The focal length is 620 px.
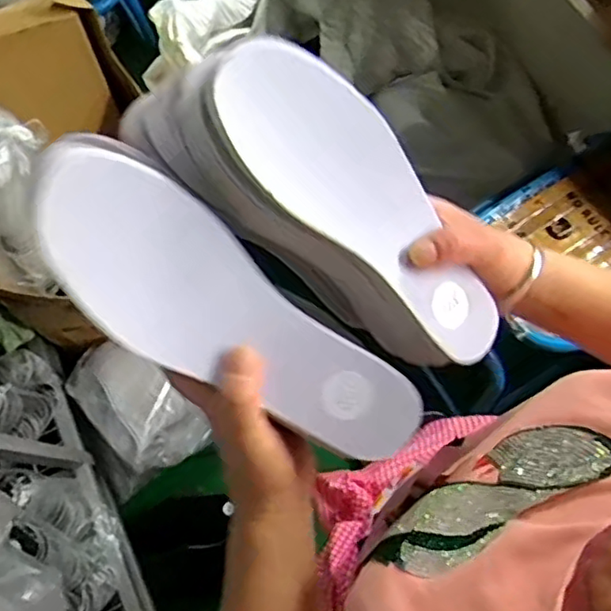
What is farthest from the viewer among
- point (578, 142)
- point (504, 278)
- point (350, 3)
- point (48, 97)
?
point (350, 3)

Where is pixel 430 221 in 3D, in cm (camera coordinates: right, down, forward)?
(7.2, -4.9, 36.1)

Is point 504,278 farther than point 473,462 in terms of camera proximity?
Yes

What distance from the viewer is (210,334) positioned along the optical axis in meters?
0.324

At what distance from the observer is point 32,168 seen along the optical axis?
39.83 inches

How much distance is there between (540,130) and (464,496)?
3.539ft

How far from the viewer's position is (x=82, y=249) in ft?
0.988

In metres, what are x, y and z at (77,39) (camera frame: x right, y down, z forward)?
(-0.388, -0.453, 1.058)

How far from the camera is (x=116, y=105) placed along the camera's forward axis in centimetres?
117.1

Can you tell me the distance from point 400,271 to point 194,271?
0.385ft

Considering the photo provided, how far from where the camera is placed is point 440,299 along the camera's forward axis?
1.215 feet

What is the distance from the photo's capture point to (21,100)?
1.097 m

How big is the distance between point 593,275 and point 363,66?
979 mm

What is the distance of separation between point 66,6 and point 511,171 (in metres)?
0.837

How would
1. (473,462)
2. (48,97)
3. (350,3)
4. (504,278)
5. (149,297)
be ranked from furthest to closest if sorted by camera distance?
(350,3), (48,97), (504,278), (473,462), (149,297)

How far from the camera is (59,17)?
1.026 m

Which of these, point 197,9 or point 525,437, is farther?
point 197,9

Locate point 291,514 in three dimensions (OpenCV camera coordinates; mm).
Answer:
(-8, 118, 352)

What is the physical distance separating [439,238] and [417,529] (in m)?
0.158

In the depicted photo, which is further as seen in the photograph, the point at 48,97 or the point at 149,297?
the point at 48,97

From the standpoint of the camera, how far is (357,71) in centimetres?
127.7

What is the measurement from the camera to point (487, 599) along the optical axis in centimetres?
25.0

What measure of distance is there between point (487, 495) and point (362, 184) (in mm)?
177
